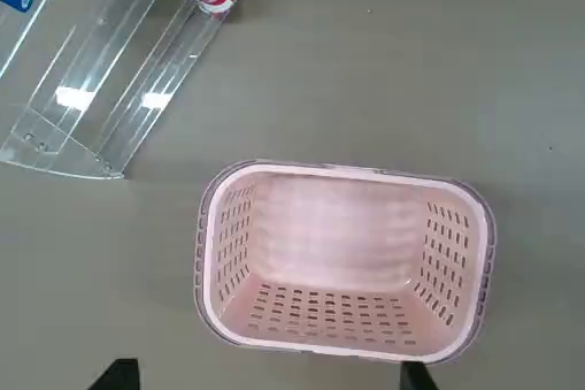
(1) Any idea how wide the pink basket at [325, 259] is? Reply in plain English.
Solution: Best guess: 19.8 centimeters.
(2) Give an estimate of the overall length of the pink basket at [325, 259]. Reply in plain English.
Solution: Somewhere around 29.9 centimeters.
